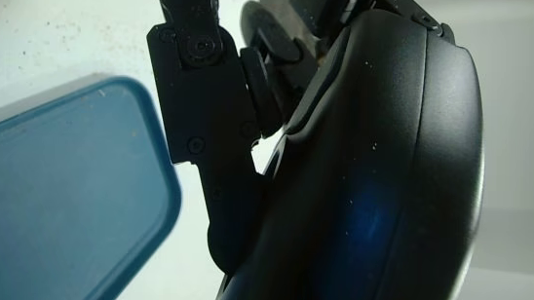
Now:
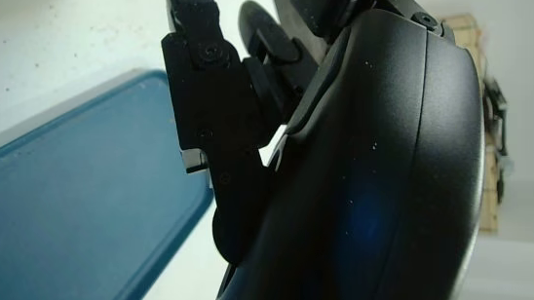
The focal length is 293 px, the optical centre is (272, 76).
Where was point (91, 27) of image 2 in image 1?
[47, 22]
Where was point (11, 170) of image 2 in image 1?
out of view
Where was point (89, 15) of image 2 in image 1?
[46, 8]
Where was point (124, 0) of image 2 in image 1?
out of view
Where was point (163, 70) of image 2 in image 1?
[130, 77]
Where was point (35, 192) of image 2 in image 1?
out of view
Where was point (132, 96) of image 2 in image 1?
[89, 105]
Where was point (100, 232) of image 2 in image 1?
[35, 262]
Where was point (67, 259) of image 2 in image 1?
out of view
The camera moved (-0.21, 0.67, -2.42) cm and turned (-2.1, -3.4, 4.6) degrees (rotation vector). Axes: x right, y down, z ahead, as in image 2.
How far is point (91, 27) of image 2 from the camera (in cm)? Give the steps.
Match in image 1: (47, 22)
Lens distortion: small
Without the rotation = (47, 22) rotated by (2.1, 3.4, -4.6) degrees = (68, 30)
Parallax in x = 68 - 91 = -23 px
Pixels from centre = 68 - 272 = -204 px
Depth = (focal length · move right - pixels from centre · move ahead) / parallax = (293 · (-0.21) - (-204) · (-2.42)) / (-23) = (-61.53 - 493.68) / (-23) = -555.21 / (-23) = 24.1 cm
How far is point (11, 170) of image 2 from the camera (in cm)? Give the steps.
Match in image 1: out of view, so can't triangulate
Depth by eye ≈ 18.2 cm
